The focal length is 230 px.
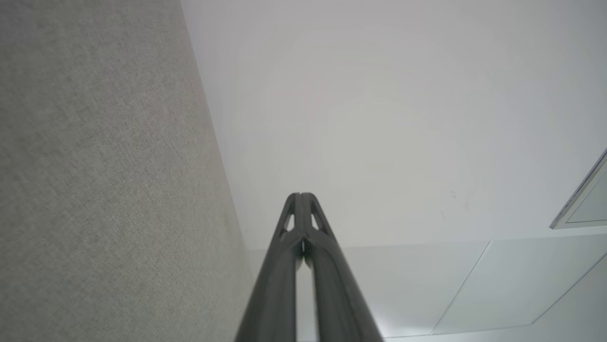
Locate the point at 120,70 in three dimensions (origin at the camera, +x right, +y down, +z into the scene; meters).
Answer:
(-0.150, -0.076, 0.186)

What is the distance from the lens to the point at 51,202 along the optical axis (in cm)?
12.8

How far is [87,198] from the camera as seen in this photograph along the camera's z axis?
0.497 ft

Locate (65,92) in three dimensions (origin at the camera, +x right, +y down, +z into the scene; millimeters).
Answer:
(-148, -44, 138)

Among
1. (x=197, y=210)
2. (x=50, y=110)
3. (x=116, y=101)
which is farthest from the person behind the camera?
(x=197, y=210)

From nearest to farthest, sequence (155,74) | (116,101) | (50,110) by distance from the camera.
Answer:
(50,110) → (116,101) → (155,74)

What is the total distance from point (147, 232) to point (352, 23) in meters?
0.446

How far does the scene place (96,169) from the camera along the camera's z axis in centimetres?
15.8

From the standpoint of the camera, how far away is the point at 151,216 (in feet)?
0.698

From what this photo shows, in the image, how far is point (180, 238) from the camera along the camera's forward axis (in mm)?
258

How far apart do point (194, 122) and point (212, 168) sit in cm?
8.8

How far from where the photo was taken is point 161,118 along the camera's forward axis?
0.240 m

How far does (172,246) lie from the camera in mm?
242

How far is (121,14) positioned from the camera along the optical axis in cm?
19.0

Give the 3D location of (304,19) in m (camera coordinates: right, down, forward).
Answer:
(0.005, -0.260, 0.419)

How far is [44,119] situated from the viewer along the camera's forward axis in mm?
125

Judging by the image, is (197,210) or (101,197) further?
(197,210)

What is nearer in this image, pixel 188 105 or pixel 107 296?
pixel 107 296

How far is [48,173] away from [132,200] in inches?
2.69

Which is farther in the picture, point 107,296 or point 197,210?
point 197,210

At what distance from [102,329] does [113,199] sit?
0.094 meters

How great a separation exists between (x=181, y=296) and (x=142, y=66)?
0.245 meters
